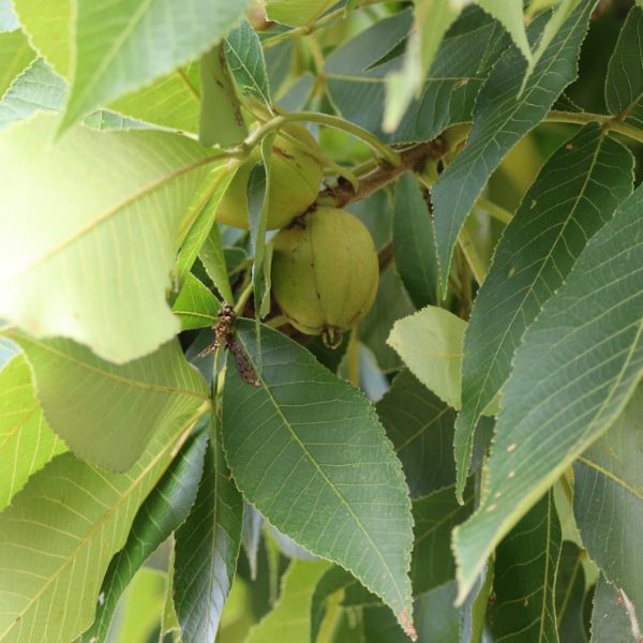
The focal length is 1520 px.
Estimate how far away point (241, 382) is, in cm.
48.5
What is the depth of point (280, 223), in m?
0.496
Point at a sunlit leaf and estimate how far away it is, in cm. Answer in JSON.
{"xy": [110, 397], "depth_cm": 43.5}
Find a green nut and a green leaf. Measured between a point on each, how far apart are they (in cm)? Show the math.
Green nut: at (325, 272), depth ≈ 49.0 cm
Green leaf: at (536, 265), depth ≈ 46.3 cm
Difference across the image ≈ 6.4 cm
Depth difference = 49.0 − 46.3 = 2.7 cm
Straight-line distance = √(difference across the image² + depth difference²) = √(6.4² + 2.7²) = 6.9 cm
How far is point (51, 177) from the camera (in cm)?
39.4
